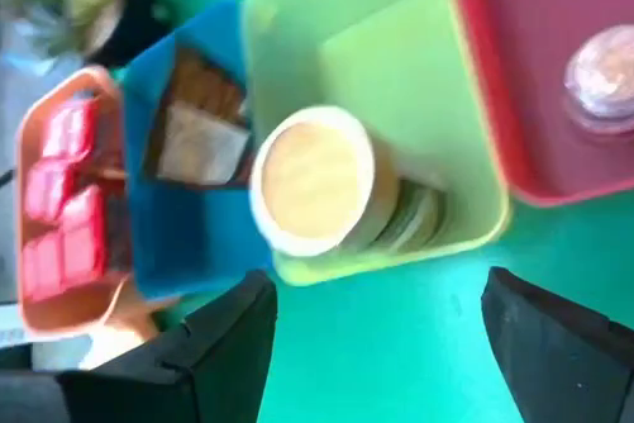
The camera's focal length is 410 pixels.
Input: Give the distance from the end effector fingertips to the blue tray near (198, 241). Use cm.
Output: 26 centimetres
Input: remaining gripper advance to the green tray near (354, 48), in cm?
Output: 22 centimetres
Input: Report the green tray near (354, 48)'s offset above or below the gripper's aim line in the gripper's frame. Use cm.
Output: 7 centimetres up
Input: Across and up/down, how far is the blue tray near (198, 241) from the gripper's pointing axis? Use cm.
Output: 13 centimetres left, then 8 centimetres down
